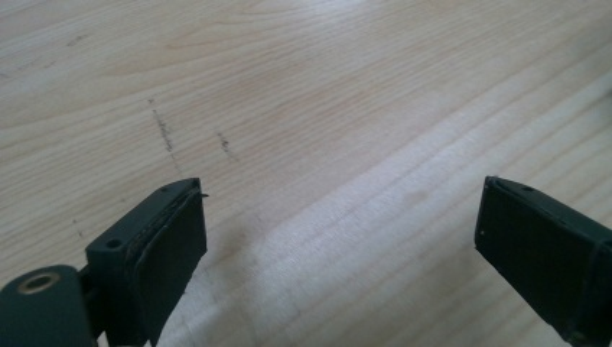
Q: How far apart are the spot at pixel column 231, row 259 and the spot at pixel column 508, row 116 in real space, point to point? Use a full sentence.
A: The vector from the spot at pixel column 231, row 259 to the spot at pixel column 508, row 116 has a length of 12 centimeters.
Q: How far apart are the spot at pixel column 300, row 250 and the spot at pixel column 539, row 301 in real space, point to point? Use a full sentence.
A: The vector from the spot at pixel column 300, row 250 to the spot at pixel column 539, row 301 has a length of 7 centimeters.
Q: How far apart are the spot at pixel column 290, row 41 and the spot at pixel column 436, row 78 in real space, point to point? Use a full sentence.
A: The vector from the spot at pixel column 290, row 41 to the spot at pixel column 436, row 78 has a length of 7 centimeters.
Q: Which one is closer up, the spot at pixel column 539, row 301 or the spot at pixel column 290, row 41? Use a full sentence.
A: Comparing the spot at pixel column 539, row 301 and the spot at pixel column 290, row 41, the smaller distance from the camera belongs to the spot at pixel column 539, row 301.
